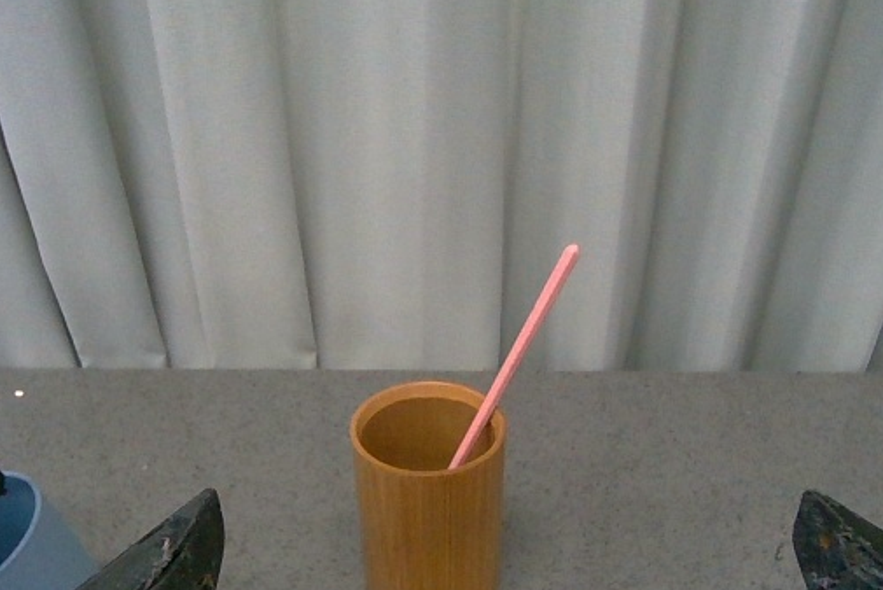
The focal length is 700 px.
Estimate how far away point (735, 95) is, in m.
0.555
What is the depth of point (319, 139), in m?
0.569
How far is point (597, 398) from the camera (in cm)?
61.4
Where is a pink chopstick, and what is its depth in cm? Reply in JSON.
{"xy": [548, 298], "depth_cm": 35.9}
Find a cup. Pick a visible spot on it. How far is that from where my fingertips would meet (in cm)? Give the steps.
Where the fingertips would meet: pixel (492, 508), depth ≈ 10.0 cm
Cup: pixel (431, 519), depth ≈ 34.8 cm
Ahead = object depth − fingertip depth = 34.8 − 10.0 = 24.8 cm
Right of the fingertips ≈ -1.1 cm
Down from the fingertips ≈ 6.1 cm
Straight-line distance = √(ahead² + right² + down²) = √(24.8² + (-1.1)² + 6.1²) = 25.6 cm
